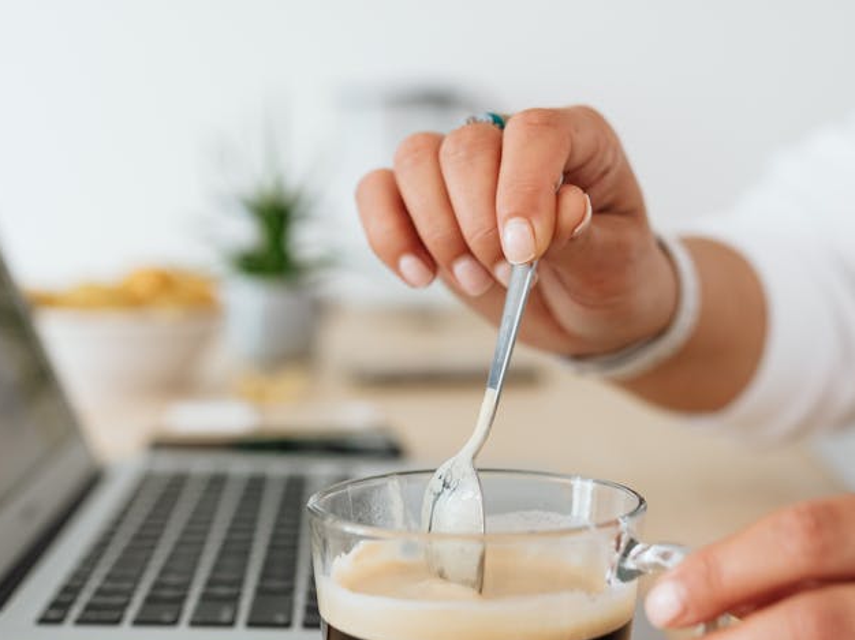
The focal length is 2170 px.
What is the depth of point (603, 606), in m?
0.65
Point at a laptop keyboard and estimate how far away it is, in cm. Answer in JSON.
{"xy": [195, 557], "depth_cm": 79.5}
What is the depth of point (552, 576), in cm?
64.0
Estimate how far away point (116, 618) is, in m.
0.73
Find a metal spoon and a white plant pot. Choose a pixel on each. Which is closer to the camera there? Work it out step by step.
Metal spoon: pixel (462, 472), depth ≈ 69.2 cm
White plant pot: pixel (269, 321), depth ≈ 130.8 cm
Compare the depths: 69.2 < 130.8
Answer: metal spoon
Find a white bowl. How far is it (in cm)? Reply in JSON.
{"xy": [126, 348], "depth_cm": 121.8}
